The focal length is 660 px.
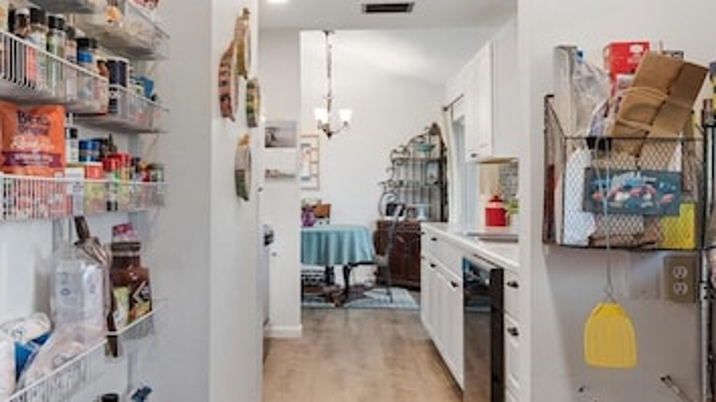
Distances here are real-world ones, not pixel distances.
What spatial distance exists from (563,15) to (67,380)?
5.32 ft

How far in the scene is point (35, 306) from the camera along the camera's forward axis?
1.32 m

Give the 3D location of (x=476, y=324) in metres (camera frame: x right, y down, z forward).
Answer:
(0.56, 0.60, 3.32)

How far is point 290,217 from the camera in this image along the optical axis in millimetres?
5675

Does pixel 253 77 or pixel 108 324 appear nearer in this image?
pixel 108 324

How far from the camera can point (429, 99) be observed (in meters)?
9.51

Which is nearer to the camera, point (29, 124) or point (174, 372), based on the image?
point (29, 124)

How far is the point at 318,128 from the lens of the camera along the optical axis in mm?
9309

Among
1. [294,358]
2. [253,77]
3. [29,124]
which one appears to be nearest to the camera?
[29,124]

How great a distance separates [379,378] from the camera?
14.9 ft

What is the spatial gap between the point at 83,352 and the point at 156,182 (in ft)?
2.08

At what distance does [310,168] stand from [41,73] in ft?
27.0

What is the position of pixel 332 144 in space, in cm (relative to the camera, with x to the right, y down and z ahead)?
(-39, -81, 948)

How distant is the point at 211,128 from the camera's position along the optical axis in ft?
6.15

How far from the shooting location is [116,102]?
57.8 inches

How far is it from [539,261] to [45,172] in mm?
1396

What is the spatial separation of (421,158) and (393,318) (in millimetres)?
2953

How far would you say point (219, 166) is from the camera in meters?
1.99

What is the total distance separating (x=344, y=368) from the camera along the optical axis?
4776mm

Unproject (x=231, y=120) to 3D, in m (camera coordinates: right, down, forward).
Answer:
(-0.43, -0.27, 2.18)

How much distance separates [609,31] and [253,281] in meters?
1.64

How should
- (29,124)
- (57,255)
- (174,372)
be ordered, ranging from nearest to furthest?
(29,124) < (57,255) < (174,372)
